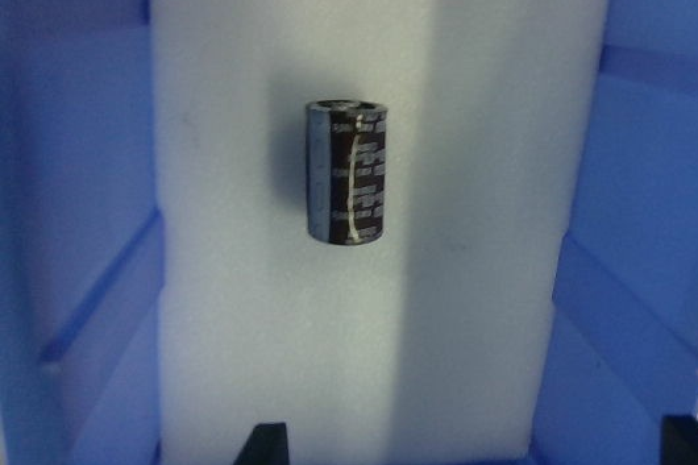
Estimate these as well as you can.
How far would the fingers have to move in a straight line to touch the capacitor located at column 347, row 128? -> About 11.6 centimeters from the capacitor located at column 347, row 128.
